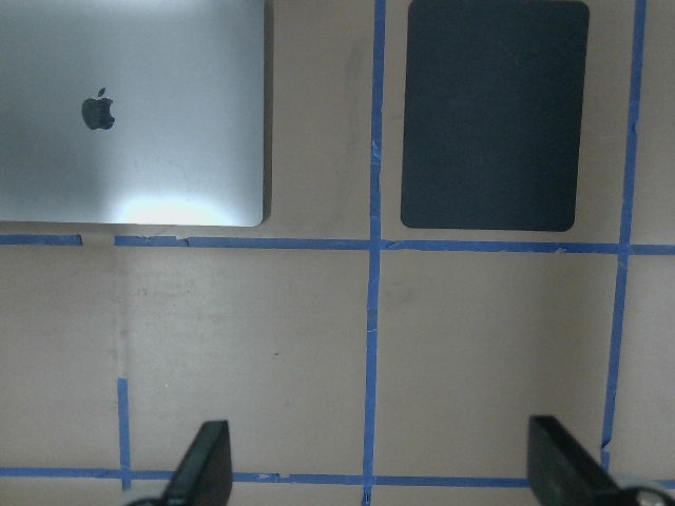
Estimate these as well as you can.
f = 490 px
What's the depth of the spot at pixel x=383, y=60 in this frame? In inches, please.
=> Approx. 17.7 inches
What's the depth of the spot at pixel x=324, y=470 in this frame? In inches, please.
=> Approx. 19.5 inches
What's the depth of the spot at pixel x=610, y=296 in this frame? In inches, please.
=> Approx. 18.6 inches
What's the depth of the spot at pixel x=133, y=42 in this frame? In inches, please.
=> Approx. 17.4 inches
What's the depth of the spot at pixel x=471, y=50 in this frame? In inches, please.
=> Approx. 17.6 inches
